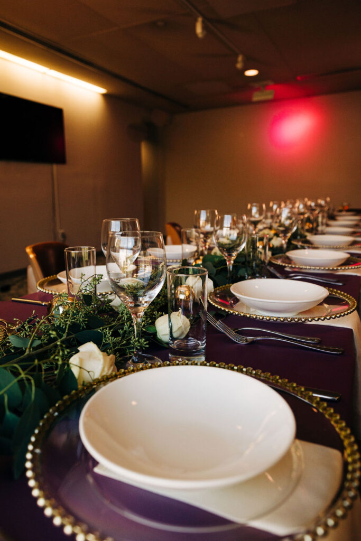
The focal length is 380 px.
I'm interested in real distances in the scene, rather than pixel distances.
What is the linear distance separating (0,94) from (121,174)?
2.82 metres

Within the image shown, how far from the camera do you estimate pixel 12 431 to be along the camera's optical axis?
41cm

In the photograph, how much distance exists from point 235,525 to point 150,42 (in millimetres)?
4997

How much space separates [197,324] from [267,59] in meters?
5.42

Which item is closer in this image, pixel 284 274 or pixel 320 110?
pixel 284 274

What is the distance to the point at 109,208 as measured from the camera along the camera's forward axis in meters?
6.98

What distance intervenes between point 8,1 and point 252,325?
3976 mm

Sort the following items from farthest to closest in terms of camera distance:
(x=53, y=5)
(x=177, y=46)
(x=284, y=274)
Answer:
(x=177, y=46) > (x=53, y=5) > (x=284, y=274)

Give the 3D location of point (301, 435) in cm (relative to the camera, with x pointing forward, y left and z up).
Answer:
(41, -13, -18)

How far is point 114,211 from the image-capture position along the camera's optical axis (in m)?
7.14

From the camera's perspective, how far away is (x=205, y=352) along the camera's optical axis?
29.0 inches

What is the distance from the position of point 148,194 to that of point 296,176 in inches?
135

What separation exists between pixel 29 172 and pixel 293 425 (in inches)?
219

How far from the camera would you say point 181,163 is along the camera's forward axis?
8.95 m

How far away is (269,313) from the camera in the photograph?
90 centimetres

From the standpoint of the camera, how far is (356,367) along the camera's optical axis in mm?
908

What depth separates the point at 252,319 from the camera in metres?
0.94

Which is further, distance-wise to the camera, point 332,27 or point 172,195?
point 172,195

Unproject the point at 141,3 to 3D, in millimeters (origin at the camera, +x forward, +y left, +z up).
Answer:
(3445, 353, 2446)

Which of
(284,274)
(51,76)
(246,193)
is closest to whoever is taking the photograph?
(284,274)

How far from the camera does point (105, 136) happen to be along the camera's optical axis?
6.74m

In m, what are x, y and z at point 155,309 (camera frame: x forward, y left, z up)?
(0.86, 0.06, -0.09)

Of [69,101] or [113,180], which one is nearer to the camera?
[69,101]
